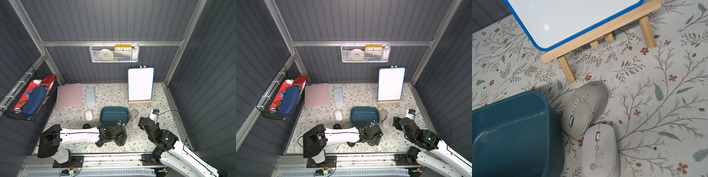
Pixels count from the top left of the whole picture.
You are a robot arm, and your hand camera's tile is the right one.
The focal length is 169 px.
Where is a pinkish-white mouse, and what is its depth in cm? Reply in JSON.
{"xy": [599, 157], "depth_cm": 25.9}
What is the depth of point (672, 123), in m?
0.275
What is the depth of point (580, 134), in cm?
29.6
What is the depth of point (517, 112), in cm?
34.8
